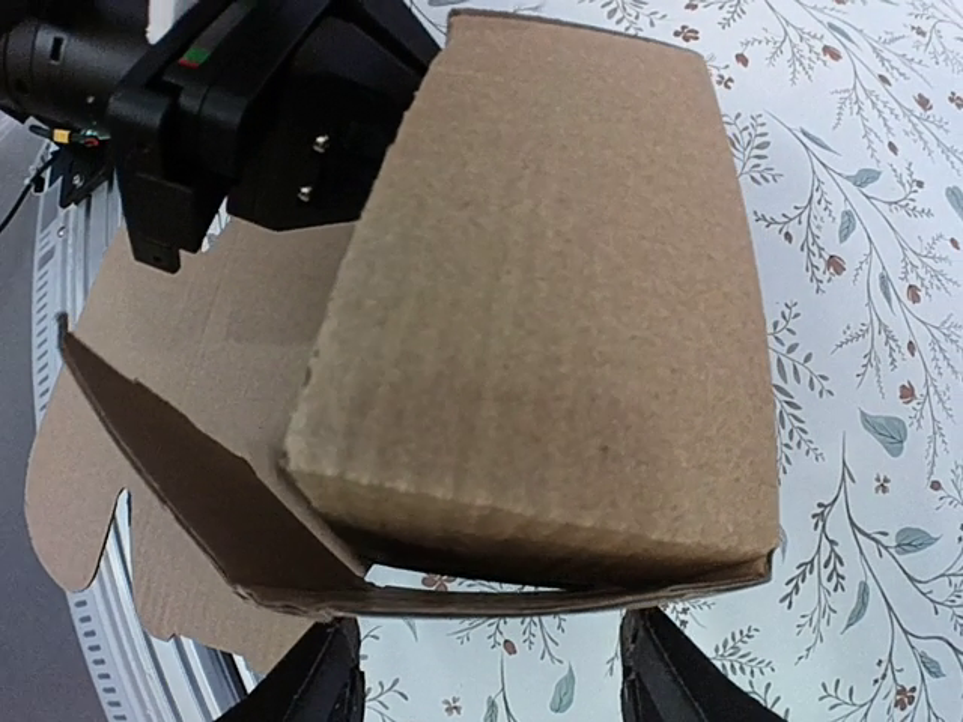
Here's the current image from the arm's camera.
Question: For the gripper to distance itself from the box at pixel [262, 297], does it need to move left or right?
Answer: Right

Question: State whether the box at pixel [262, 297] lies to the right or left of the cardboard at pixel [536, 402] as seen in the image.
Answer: Left

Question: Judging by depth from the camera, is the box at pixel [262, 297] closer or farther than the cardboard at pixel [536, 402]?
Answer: Farther

